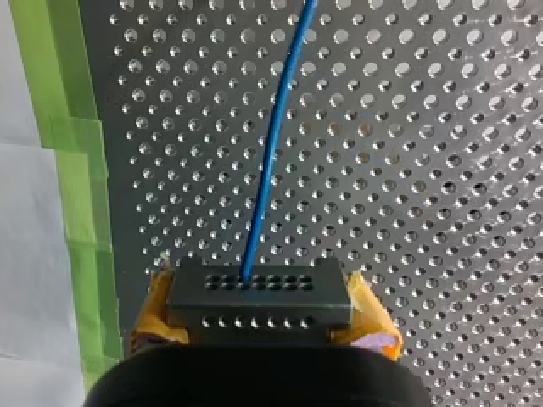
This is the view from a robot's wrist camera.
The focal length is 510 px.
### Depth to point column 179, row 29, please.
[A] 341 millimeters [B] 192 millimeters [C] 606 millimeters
A

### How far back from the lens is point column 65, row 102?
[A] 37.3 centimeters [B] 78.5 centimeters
A

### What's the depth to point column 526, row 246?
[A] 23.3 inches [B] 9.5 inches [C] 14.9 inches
C

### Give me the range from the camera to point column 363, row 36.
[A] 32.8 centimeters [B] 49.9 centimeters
A

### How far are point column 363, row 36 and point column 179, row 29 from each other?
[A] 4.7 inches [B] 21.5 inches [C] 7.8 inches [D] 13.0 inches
A

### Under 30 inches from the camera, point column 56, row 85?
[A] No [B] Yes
B

